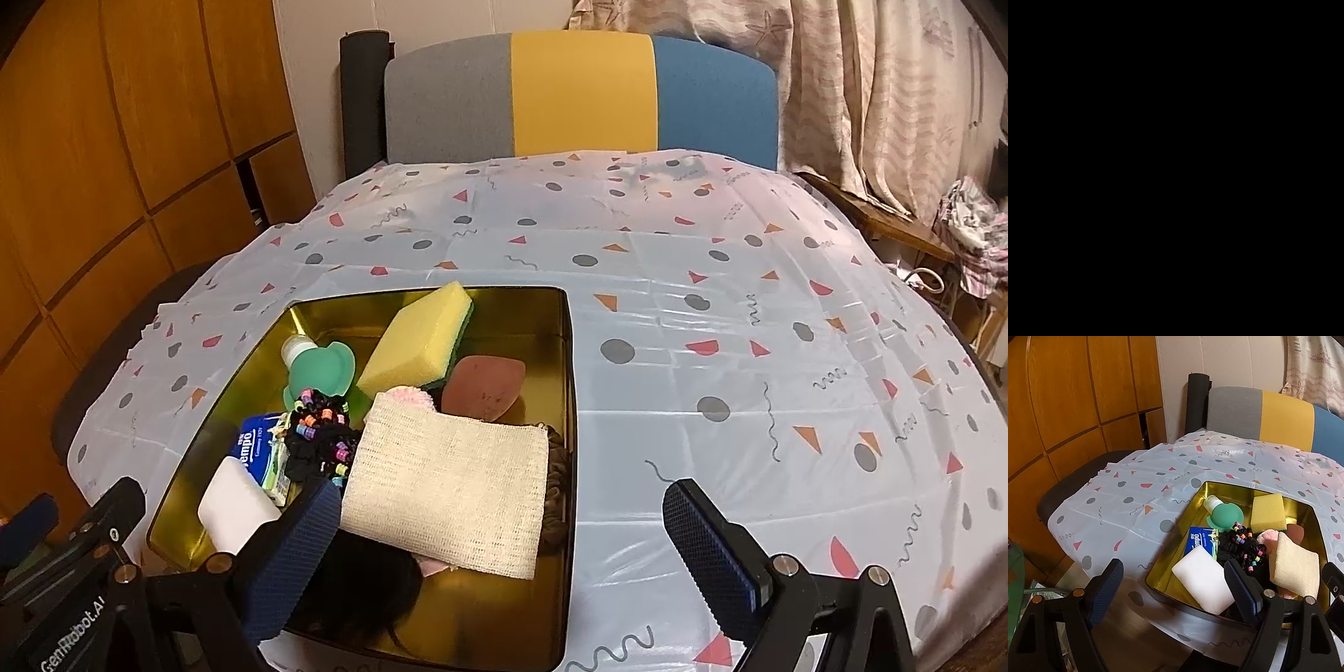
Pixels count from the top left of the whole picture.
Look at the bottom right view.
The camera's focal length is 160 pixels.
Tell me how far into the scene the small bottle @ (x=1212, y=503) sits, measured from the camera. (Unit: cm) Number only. 31.8
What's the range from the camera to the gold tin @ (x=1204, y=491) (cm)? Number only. 37.3
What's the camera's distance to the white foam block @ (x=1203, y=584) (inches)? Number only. 7.5
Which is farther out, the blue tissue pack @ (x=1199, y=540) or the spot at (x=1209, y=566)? blue tissue pack @ (x=1199, y=540)
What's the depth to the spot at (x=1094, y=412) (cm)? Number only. 73.1
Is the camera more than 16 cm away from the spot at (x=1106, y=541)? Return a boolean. True
